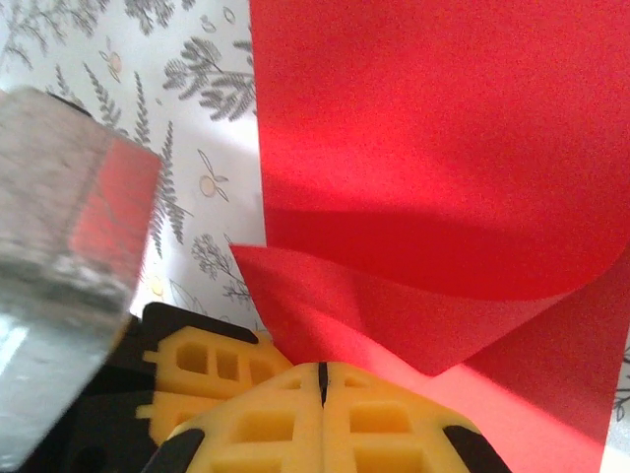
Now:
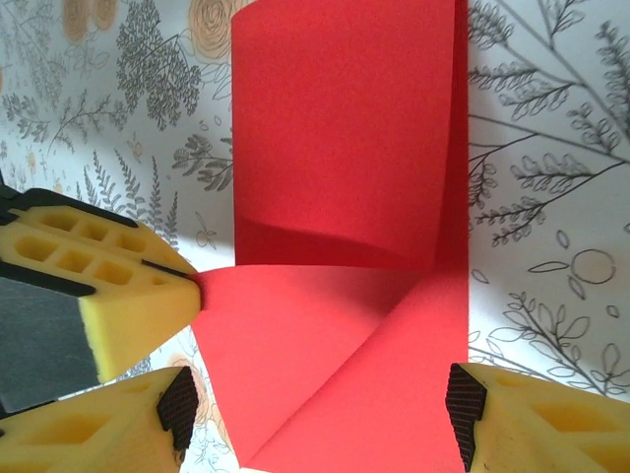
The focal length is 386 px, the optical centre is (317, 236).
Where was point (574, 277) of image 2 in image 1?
out of view
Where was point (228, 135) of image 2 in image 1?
[246, 37]
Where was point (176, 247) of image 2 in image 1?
[174, 197]
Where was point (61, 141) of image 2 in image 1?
[14, 54]
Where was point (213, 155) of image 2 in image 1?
[222, 68]
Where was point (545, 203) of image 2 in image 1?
out of view
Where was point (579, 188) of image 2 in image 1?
out of view
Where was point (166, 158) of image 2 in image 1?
[155, 74]
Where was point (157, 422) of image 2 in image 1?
on the gripper
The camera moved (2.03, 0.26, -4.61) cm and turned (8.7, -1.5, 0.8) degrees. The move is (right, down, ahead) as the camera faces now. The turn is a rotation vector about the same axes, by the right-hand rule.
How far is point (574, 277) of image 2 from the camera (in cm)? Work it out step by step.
Same point in image 1: out of view, so can't triangulate
Depth ≈ 9.9 cm
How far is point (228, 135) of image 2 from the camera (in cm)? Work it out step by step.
Same point in image 1: (246, 37)
Lens distortion: small
With the camera's turn undone = (246, 37) rotated by (-8.7, 1.5, -0.8) degrees = (258, 108)
Parallax in x = 258 − 228 = 30 px
Pixels from centre = 258 − 317 = -59 px
Depth = (focal length × move right − pixels from centre × move ahead) ÷ parallax = (386 × 2.03 − (-59) × (-4.61)) ÷ 30 = (783.58 − 271.99) ÷ 30 = 511.59 ÷ 30 = 17.1 cm
